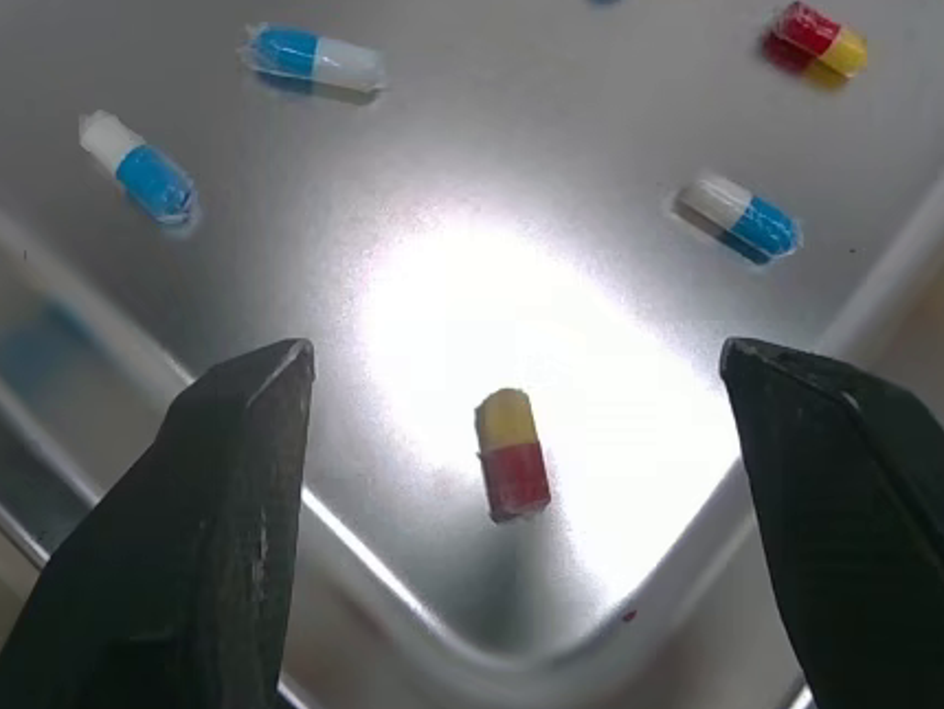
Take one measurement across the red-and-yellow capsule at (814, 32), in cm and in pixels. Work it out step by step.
Actual size: about 1.8 cm
Edges: (782, 13), (863, 62)
Size in the image = sqrt((863 - 782)^2 + (62 - 13)^2) = 95 px
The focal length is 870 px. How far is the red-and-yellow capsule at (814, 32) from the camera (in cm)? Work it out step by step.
Distance = focal length * actual size / size in the image = 870 * 1.8 / 95 = 16.5 cm
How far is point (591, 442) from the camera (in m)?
0.139
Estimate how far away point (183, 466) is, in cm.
7.3
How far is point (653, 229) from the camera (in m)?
0.151
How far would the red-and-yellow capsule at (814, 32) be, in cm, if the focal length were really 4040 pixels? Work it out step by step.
Distance = focal length * actual size / size in the image = 4040 * 1.8 / 95 = 76.5 cm
